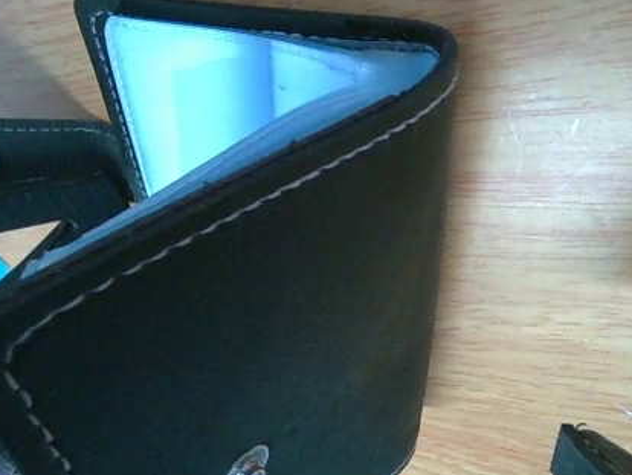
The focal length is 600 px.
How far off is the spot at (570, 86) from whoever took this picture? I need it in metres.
Its depth is about 0.092 m.
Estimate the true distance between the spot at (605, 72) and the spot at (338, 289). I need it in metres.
Best guess: 0.052 m.
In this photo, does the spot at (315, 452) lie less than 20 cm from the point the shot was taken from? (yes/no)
yes
